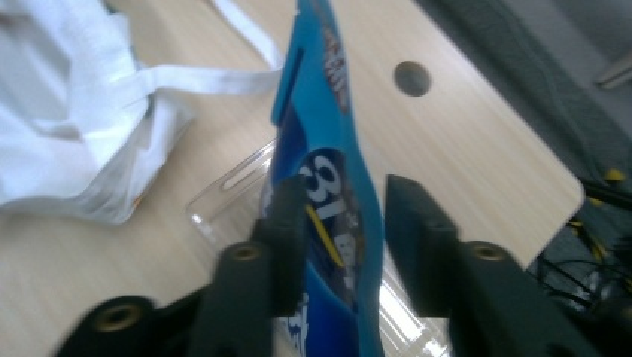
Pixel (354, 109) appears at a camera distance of 38 centimeters.
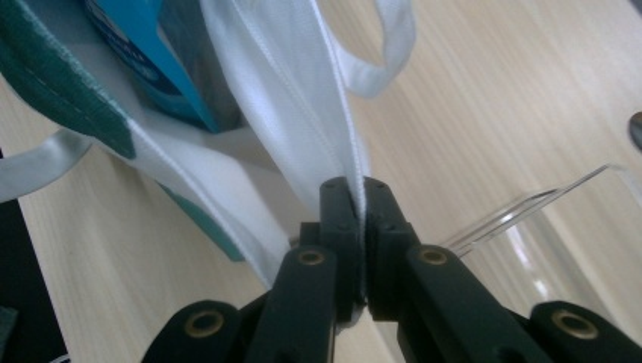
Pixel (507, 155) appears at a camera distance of 29 centimeters.
